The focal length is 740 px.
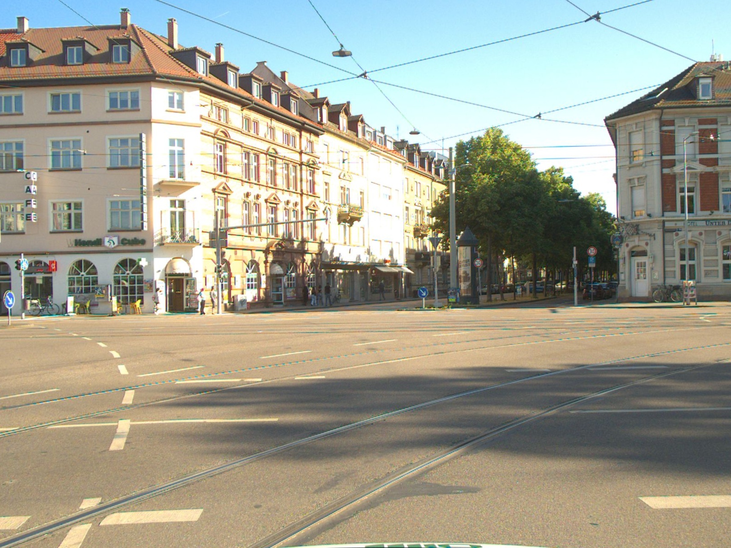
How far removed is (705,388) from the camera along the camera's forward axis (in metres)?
9.46

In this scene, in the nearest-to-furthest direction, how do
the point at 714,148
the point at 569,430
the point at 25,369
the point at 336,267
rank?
the point at 569,430, the point at 25,369, the point at 714,148, the point at 336,267

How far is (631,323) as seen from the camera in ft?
72.8

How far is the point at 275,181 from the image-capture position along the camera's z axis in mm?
58833

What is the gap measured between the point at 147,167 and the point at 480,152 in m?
24.6

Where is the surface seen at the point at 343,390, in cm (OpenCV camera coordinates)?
(-29, 148, 985)

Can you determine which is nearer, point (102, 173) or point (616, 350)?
point (616, 350)

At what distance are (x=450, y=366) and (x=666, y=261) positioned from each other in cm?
3612

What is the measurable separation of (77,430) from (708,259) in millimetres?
43440

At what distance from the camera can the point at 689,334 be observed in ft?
57.0

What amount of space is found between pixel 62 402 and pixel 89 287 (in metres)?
40.5

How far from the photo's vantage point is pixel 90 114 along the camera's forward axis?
4782 cm

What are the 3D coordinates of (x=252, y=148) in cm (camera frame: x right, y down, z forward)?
(-841, -893, 5516)

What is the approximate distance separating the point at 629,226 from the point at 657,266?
3051 mm

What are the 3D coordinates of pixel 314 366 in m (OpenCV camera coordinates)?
(-0.89, 1.54, 12.83)

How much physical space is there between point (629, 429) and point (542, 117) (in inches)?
495

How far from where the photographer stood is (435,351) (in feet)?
49.5

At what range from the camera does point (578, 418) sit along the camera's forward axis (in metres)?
7.70

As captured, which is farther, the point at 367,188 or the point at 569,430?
the point at 367,188

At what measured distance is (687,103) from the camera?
4396 cm

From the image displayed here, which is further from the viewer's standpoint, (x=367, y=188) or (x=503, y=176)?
(x=367, y=188)

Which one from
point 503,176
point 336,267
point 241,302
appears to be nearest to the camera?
point 241,302

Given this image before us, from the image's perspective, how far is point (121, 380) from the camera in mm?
11795
